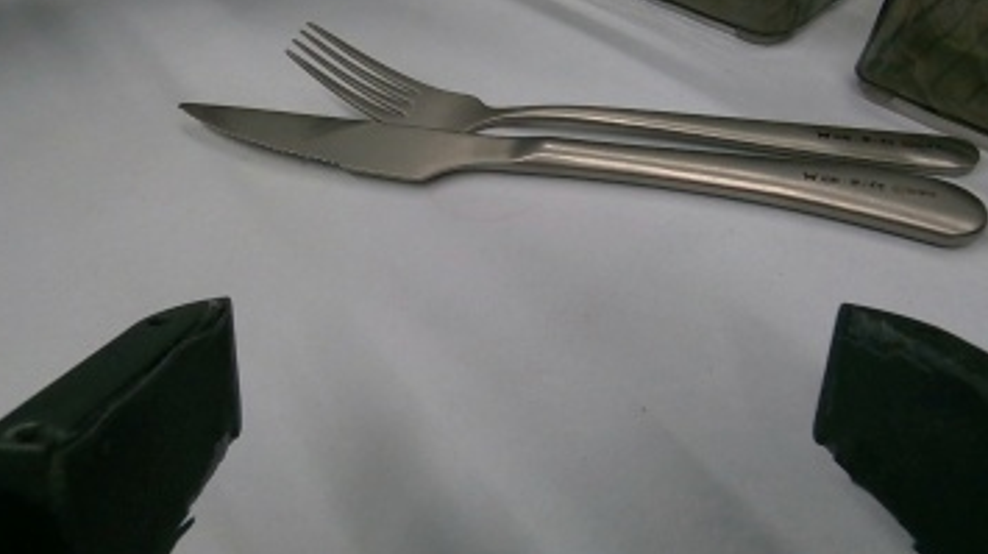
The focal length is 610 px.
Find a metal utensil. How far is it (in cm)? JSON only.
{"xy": [914, 207], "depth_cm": 14.0}
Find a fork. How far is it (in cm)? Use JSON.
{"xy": [396, 98], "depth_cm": 19.8}
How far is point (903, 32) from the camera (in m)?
0.158
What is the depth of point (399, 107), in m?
0.195
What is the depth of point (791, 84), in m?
0.180
